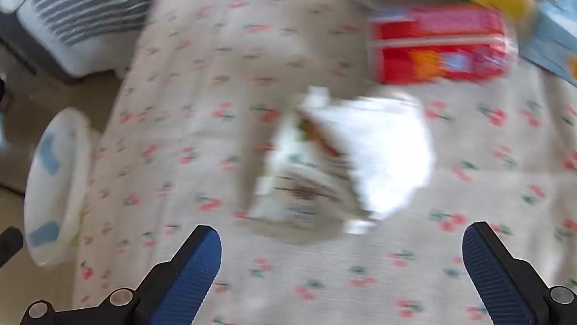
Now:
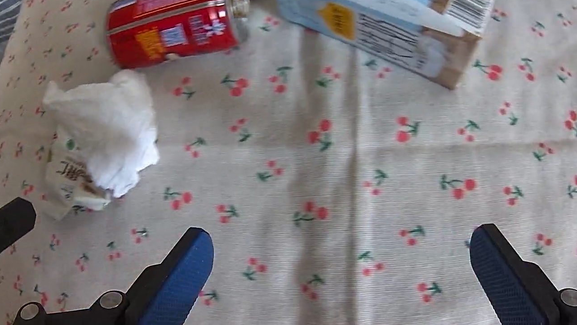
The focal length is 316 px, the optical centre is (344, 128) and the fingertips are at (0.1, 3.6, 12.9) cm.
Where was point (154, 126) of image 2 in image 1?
[432, 148]
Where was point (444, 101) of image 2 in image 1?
out of view
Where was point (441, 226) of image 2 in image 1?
out of view
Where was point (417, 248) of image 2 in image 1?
out of view
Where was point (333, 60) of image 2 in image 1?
[572, 101]
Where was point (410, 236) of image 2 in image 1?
out of view
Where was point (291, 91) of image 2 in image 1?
[543, 125]
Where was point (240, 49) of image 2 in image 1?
[491, 82]
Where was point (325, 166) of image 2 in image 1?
out of view
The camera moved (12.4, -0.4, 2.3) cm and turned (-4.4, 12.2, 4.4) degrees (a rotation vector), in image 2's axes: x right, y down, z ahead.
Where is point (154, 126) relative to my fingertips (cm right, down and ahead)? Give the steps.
Match in image 1: (432, 148)
Lens distortion: too large to triangulate
Depth by eye ≈ 16.3 cm
Right of the camera ≈ -11.2 cm
Down from the camera ≈ -0.1 cm
From the fingertips = (right, down, depth) − fingertips = (-11.2, -0.1, 16.3) − (0.1, 3.6, 12.9) = (-11.3, -3.7, 3.4) cm
If I closed now, would that point be between the fingertips? no
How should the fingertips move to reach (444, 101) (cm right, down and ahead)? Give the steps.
Match in image 1: out of view, so can't triangulate
Depth by eye ≈ 17.1 cm
Right of the camera ≈ 5.6 cm
Down from the camera ≈ -1.5 cm
From the fingertips = (right, down, depth) − fingertips = (5.6, -1.5, 17.1) − (0.1, 3.6, 12.9) = (5.5, -5.1, 4.2) cm
If I closed now, would that point be between the fingertips? no
